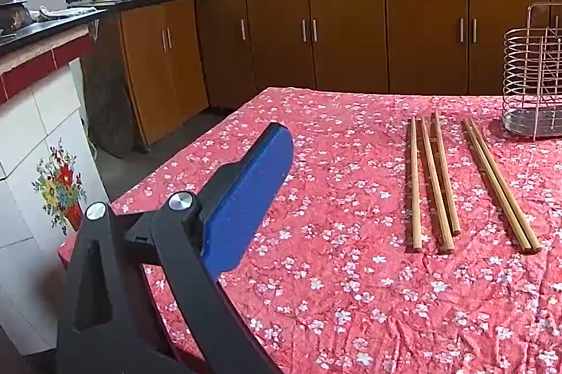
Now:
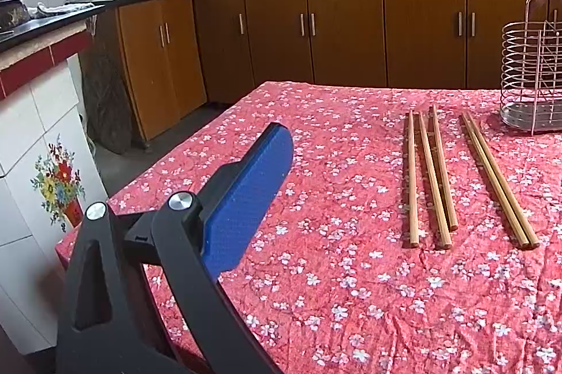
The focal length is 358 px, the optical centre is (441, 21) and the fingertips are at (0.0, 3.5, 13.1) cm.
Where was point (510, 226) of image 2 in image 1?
[513, 231]
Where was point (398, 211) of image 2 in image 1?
[401, 216]
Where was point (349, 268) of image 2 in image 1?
[352, 272]
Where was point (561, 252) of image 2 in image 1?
out of view
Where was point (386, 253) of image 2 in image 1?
[389, 258]
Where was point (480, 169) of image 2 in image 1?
[482, 174]
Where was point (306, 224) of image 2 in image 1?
[310, 229]
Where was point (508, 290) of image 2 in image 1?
[511, 293]
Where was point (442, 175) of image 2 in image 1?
[444, 181]
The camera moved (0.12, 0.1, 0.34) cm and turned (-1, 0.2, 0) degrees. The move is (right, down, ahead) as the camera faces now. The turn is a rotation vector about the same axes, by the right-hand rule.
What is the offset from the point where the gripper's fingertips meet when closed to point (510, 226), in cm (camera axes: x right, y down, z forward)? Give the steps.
In image 1: (513, 231)
Lens distortion: too large to triangulate
Estimated depth ≈ 26.9 cm
Right of the camera ≈ 6.0 cm
Down from the camera ≈ 17.8 cm
Offset = (right, down, depth) - fingertips = (6.0, 17.8, 26.9) - (0.0, 3.5, 13.1) = (6.0, 14.3, 13.8) cm
Is that point where the fingertips would close? no
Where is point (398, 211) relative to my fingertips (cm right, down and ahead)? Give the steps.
In image 1: (401, 216)
Lens distortion: too large to triangulate
Estimated depth ≈ 29.5 cm
Right of the camera ≈ -4.0 cm
Down from the camera ≈ 17.6 cm
Offset = (right, down, depth) - fingertips = (-4.0, 17.6, 29.5) - (0.0, 3.5, 13.1) = (-4.0, 14.1, 16.4) cm
Is that point where the fingertips would close? no
